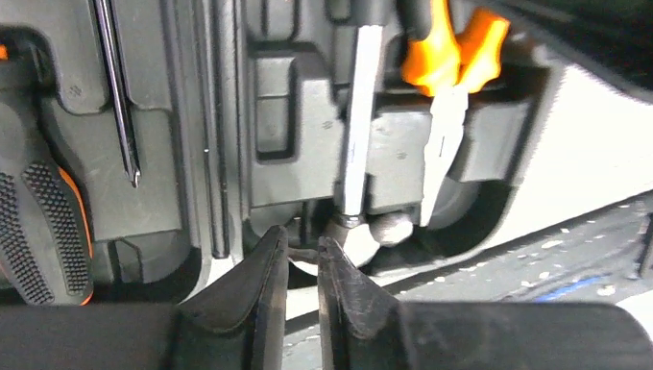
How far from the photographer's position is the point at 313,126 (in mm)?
162

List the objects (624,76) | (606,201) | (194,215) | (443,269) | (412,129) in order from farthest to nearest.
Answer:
1. (606,201)
2. (443,269)
3. (412,129)
4. (194,215)
5. (624,76)

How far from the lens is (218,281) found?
0.095m

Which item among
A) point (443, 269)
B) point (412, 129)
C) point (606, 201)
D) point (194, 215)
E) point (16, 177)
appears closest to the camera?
point (16, 177)

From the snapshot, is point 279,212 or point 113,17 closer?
point 113,17

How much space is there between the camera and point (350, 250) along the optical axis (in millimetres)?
189

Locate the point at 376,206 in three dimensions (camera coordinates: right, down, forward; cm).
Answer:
(2.3, 1.0, 19.1)

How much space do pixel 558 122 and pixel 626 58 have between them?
150mm

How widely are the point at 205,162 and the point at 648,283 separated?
0.391m

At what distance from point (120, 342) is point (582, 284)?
37.2cm

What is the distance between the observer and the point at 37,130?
131 millimetres

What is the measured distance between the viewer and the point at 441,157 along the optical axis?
0.197 metres

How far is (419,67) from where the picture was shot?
17.1 centimetres

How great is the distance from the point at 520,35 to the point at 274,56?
0.104m

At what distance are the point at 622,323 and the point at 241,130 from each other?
0.131 metres

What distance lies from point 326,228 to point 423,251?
58 mm

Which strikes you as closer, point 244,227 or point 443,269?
point 244,227

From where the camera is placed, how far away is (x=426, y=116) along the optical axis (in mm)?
178

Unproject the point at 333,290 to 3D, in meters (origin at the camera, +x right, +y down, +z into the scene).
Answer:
(0.001, 0.023, 0.091)

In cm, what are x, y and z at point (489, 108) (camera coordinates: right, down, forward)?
(7.2, -3.4, 18.8)

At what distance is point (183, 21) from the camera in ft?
0.421

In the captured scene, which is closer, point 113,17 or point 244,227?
point 113,17

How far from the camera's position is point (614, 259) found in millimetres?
329
